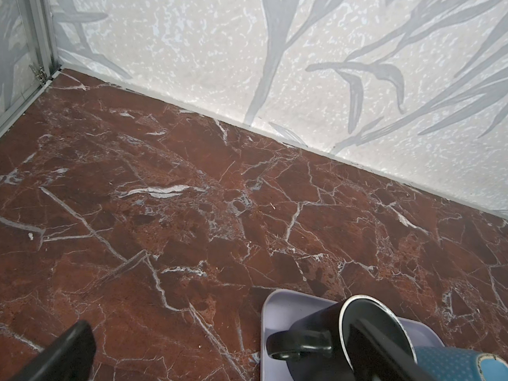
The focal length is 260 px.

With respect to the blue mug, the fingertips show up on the left side of the frame.
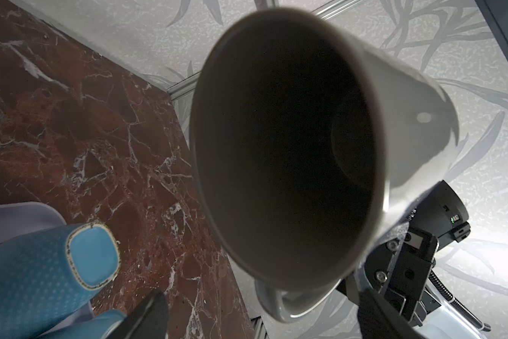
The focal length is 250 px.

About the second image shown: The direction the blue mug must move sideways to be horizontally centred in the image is right.
